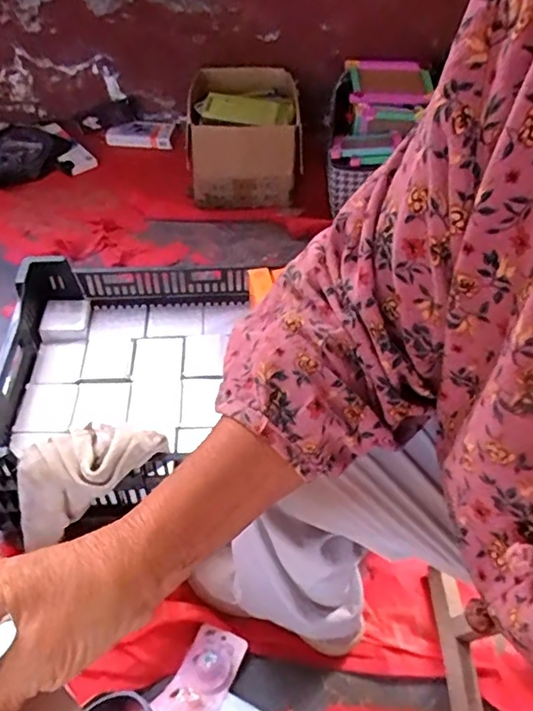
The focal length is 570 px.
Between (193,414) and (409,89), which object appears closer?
(193,414)

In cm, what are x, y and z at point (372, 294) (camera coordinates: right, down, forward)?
(5.8, -3.3, 30.9)

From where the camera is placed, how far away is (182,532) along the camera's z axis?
0.27m

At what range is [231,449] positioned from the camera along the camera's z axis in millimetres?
295

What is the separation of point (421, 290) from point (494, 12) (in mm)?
124

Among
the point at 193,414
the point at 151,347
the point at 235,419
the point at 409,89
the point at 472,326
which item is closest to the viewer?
the point at 472,326

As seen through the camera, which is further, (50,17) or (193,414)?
(50,17)

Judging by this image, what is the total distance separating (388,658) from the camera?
69.6 cm

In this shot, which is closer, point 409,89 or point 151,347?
point 151,347

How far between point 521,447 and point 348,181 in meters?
1.05

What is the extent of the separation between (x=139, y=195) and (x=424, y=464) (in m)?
1.13

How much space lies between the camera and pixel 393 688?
676mm

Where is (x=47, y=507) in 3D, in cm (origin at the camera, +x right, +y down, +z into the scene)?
(-27.0, 18.7, 69.8)

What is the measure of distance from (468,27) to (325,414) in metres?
0.19

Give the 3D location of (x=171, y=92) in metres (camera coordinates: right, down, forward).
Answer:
(-0.267, -0.739, 1.594)

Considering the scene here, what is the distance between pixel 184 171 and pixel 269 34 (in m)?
0.45

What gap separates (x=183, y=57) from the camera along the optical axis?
153.6 cm

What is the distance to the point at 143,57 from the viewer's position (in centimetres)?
154.0

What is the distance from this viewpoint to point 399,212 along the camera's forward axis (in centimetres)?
28.8

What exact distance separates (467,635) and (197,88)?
135.5 centimetres

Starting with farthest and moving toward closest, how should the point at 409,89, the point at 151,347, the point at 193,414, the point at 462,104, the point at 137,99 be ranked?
the point at 137,99 → the point at 409,89 → the point at 151,347 → the point at 193,414 → the point at 462,104

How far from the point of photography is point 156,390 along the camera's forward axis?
0.87 meters

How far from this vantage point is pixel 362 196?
0.34 metres
